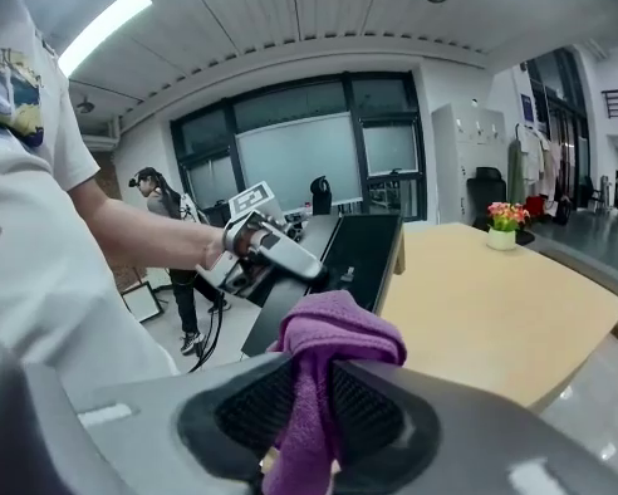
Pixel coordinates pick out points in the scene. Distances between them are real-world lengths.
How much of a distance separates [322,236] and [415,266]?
1.666 ft

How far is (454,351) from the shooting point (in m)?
0.266

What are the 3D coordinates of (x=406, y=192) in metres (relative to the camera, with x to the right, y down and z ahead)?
(1.382, -0.799, 2.528)

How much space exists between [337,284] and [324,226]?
0.269ft

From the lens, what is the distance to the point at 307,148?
92.73 inches

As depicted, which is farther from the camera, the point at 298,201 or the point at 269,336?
the point at 298,201

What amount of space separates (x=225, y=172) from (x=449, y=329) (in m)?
2.840

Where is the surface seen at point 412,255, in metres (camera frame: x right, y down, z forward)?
(0.394, 0.027, 0.674)

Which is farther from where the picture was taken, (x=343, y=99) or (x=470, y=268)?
(x=343, y=99)

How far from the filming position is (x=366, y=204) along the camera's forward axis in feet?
8.307

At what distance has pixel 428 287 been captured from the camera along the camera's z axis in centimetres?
47.2

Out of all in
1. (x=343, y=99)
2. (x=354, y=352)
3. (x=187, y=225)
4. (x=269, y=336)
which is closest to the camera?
(x=354, y=352)

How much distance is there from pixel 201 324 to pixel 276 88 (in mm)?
2925

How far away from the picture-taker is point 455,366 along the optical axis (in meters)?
0.236

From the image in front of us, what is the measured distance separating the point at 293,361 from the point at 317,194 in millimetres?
1812

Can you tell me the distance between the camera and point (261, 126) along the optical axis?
91.00 inches

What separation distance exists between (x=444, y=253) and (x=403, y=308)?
39.6cm

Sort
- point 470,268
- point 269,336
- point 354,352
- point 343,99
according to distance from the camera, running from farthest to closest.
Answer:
point 343,99
point 470,268
point 269,336
point 354,352

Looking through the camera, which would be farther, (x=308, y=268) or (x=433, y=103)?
(x=433, y=103)

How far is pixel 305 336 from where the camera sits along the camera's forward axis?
3.70 inches

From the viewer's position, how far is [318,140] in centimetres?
232.2

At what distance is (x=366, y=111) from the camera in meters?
2.197

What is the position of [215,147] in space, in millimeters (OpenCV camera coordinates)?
(-1274, -1382, 2346)
